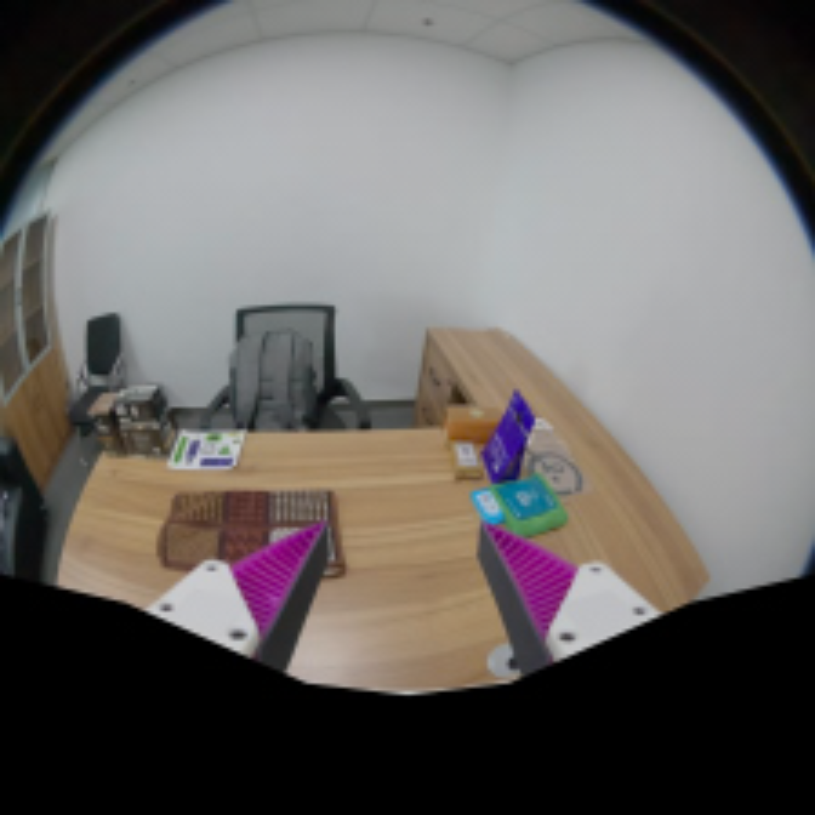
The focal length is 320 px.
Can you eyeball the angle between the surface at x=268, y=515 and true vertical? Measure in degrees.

88

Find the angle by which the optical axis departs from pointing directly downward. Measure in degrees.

56

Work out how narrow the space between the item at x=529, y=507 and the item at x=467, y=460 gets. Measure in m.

0.06

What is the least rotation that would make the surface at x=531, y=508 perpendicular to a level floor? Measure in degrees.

84

